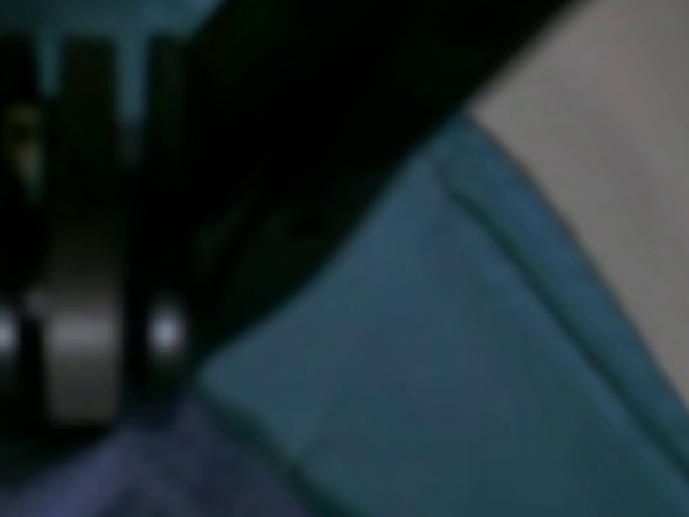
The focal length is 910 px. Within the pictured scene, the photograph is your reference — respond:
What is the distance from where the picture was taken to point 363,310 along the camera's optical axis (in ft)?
0.909

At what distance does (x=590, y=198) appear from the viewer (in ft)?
1.267

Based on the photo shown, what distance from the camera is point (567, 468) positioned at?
1.102ft

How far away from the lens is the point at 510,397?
1.049 feet

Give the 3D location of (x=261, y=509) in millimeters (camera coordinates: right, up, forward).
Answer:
(-19, -64, 231)

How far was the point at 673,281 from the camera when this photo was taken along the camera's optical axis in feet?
1.369

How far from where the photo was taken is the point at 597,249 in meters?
0.383

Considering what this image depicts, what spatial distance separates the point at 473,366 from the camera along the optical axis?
0.310 metres

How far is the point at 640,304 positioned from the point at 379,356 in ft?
0.496

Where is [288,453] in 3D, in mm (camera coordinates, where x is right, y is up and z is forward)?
(-13, -53, 245)

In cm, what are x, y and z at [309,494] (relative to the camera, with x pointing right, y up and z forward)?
(-0.8, -6.3, 24.5)

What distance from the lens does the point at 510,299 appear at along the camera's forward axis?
329mm

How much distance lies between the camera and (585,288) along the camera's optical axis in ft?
1.185
